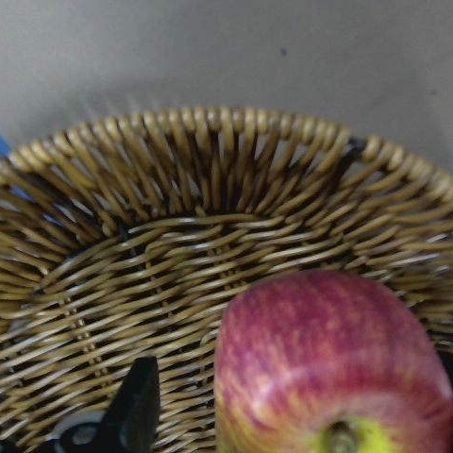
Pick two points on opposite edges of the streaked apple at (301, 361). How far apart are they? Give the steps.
True size ≈ 6.3 cm
Edge pixels: (216, 361), (441, 361)
Size in pixels = 441 − 216 = 225 px
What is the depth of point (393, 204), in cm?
14.3
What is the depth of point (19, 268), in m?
0.156
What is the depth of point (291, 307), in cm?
12.4
